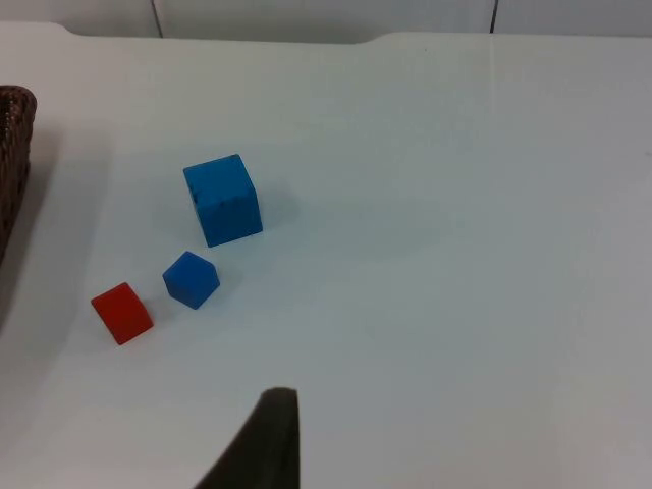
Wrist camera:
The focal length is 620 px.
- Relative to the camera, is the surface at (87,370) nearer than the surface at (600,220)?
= yes
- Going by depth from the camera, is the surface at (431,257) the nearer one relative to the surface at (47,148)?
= yes
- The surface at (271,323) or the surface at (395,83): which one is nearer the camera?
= surface at (271,323)
